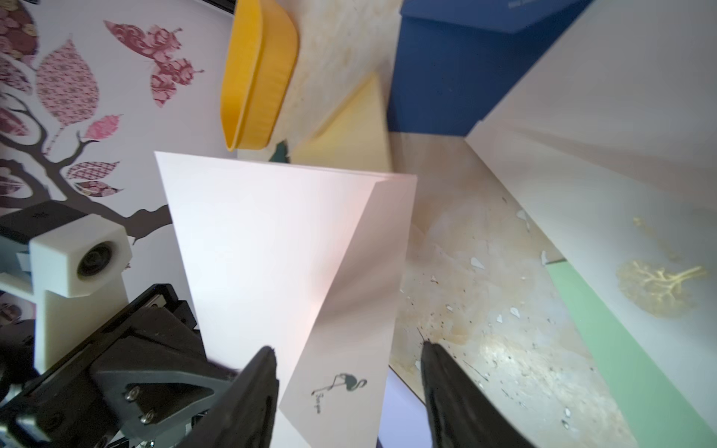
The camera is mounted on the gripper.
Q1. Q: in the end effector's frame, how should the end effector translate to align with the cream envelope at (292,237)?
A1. 3cm to the left, 3cm up

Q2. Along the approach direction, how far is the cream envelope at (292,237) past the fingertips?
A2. approximately 3cm

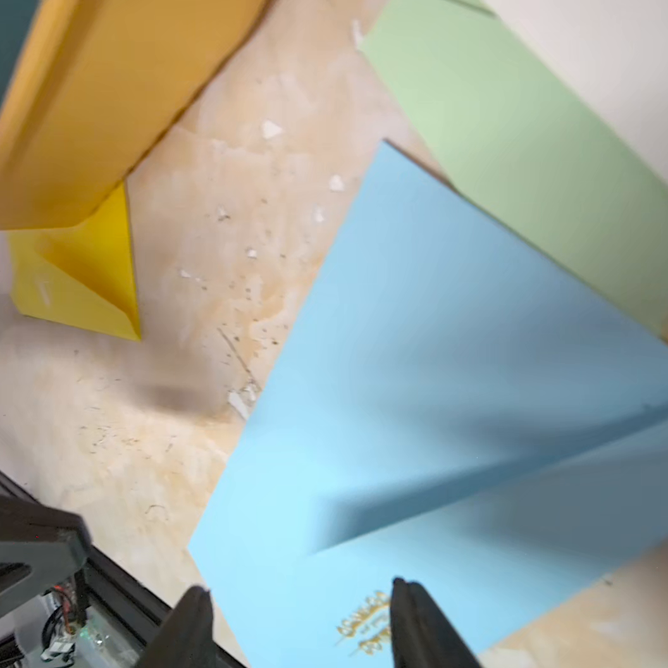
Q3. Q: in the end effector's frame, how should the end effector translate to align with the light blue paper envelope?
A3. 5cm to the right, 2cm up

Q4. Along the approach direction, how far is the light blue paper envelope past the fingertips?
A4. approximately 4cm

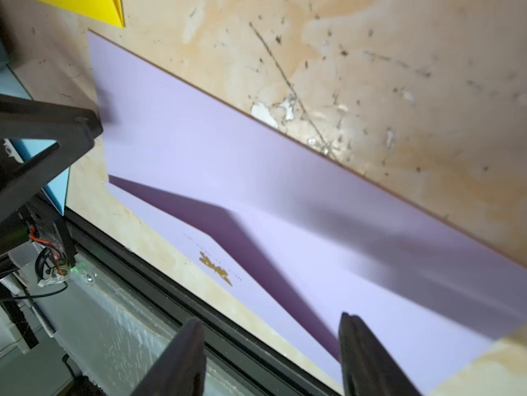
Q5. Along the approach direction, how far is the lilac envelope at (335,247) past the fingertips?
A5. approximately 3cm

